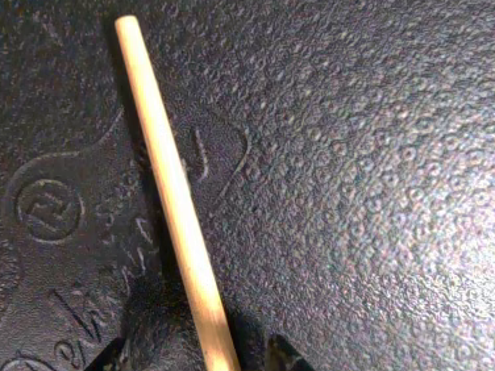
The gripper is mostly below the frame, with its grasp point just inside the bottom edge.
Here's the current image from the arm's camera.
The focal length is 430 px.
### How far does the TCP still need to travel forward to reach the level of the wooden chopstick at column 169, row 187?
11 mm

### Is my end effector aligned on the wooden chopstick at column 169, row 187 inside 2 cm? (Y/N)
N

